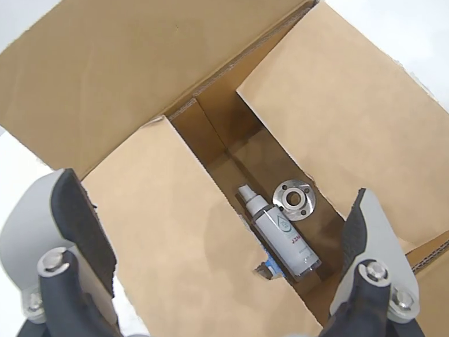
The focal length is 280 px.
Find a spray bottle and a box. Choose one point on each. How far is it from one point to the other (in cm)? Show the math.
Spray bottle: at (279, 233), depth: about 34.0 cm
Box: at (140, 43), depth: about 23.7 cm
Gap across the image: about 23.3 cm
Depth gap = 34.0 - 23.7 = 10.3 cm
Distance = sqrt(gap across the image^2 + depth gap^2) = sqrt(23.3^2 + 10.3^2) = 25.5 cm
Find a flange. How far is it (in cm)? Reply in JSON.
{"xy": [294, 199], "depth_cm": 37.0}
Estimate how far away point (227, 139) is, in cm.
38.4
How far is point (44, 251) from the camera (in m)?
0.083
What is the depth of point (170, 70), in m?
0.252
